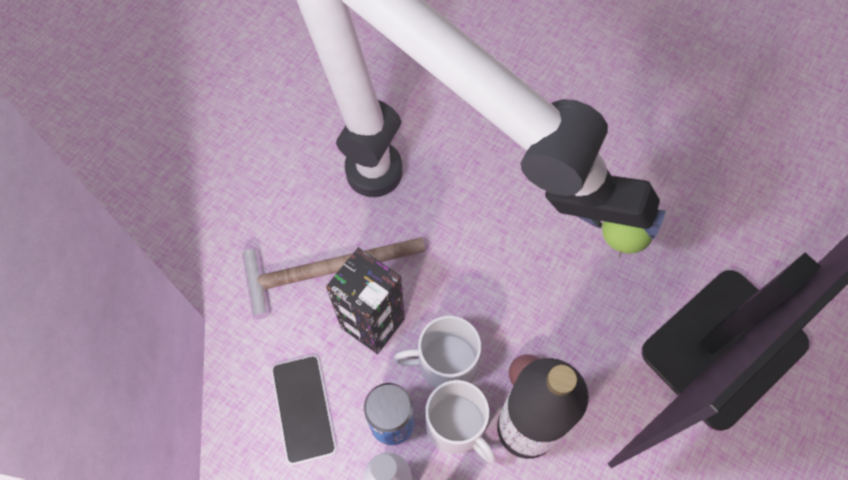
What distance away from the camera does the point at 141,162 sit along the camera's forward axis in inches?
49.81

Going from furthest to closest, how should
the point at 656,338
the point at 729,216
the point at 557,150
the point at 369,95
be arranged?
the point at 729,216
the point at 656,338
the point at 369,95
the point at 557,150

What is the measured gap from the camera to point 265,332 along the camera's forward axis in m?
1.14

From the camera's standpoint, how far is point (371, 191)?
3.976 ft

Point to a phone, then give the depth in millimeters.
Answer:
[303,410], 1085 millimeters

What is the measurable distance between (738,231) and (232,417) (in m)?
0.85

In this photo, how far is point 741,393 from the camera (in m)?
1.09

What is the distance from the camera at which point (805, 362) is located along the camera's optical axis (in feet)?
3.67

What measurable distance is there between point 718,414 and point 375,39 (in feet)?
2.84

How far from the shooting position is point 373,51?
1.36m

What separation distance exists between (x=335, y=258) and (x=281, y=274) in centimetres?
8.8

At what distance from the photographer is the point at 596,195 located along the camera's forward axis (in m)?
0.88

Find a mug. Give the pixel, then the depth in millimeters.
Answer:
(445, 351), 1124 millimeters

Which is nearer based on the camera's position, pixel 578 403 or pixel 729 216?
pixel 578 403

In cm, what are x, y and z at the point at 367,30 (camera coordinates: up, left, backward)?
(39.2, 10.6, -137.8)

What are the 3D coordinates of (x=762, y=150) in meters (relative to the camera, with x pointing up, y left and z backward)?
(0.154, -0.583, -1.270)

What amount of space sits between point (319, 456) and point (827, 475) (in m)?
0.73

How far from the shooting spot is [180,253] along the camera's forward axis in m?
1.20
